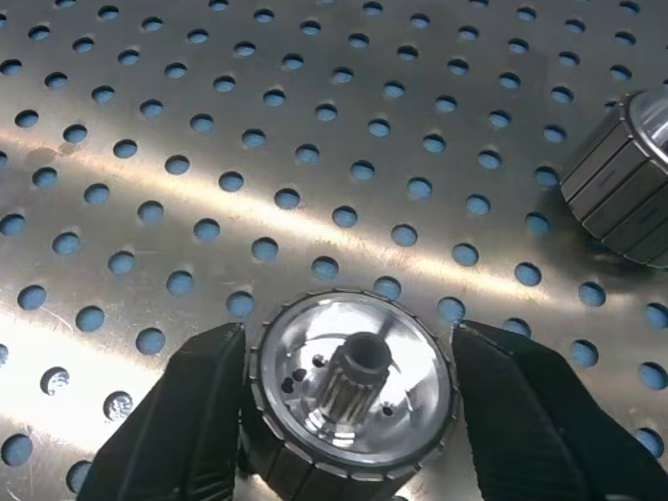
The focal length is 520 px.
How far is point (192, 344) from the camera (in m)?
0.098
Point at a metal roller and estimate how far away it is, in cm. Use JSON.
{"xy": [643, 179], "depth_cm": 11.3}
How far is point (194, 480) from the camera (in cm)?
6.4
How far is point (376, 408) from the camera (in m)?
0.095
